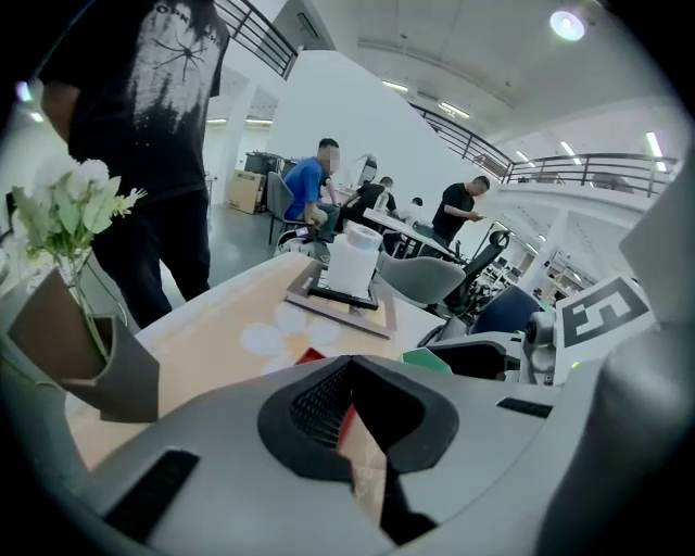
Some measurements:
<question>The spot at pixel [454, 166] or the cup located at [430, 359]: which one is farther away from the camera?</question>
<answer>The spot at pixel [454, 166], by depth.</answer>
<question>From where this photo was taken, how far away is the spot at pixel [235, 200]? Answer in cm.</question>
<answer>Estimated at 224.6 cm.</answer>
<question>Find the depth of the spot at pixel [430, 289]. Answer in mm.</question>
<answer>I'd say 744 mm.</answer>
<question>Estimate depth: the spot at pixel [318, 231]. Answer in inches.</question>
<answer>Its depth is about 87.5 in.</answer>
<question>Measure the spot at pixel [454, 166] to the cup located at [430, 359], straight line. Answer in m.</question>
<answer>About 3.594 m.</answer>
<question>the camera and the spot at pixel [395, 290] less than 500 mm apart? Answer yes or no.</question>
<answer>No.</answer>
